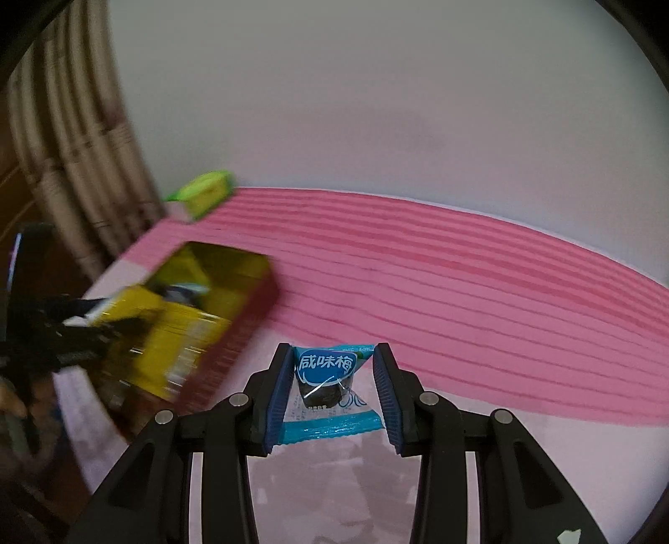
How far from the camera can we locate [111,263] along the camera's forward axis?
0.690 m

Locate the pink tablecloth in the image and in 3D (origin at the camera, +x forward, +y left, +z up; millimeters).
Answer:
(460, 293), at (253, -137, -9)

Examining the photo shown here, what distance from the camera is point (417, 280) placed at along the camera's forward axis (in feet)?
0.900

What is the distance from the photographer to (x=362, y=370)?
21.3 centimetres

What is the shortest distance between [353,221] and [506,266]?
8.84 inches

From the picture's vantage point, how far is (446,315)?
0.237 metres

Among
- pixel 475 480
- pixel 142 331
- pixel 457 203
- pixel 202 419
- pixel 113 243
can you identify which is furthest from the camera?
pixel 113 243

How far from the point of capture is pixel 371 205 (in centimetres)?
40.1

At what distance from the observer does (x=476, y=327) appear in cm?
22.1

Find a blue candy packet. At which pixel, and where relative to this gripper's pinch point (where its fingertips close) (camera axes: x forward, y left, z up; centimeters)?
(330, 387), offset (-2.9, 0.2, -0.5)

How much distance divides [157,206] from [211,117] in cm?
53.6

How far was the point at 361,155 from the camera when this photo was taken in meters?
0.384

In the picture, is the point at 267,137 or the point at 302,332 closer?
the point at 302,332

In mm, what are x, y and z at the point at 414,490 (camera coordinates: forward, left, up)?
(134, -58, -147)

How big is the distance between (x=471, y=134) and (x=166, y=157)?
2.638ft

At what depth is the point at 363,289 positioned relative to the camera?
277 millimetres

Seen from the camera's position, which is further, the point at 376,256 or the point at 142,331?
the point at 376,256

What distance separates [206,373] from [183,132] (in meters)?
0.635

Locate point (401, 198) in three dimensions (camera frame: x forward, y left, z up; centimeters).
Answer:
(40.4, -11.5, 14.5)
